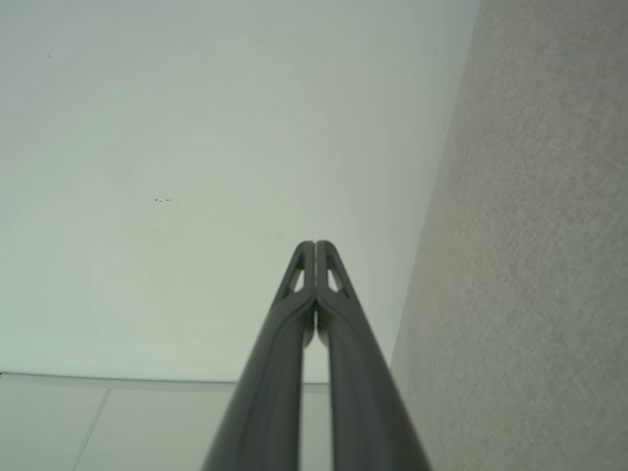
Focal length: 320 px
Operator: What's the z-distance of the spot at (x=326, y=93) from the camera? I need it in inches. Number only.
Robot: 18.7
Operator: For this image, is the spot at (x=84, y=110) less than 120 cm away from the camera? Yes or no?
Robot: Yes.
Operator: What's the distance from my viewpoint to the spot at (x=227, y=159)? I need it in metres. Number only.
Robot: 0.519
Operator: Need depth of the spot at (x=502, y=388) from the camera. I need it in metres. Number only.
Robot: 0.219
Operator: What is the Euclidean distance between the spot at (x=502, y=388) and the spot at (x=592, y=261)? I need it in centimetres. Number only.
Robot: 11.5
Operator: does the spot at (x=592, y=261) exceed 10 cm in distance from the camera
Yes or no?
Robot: Yes.
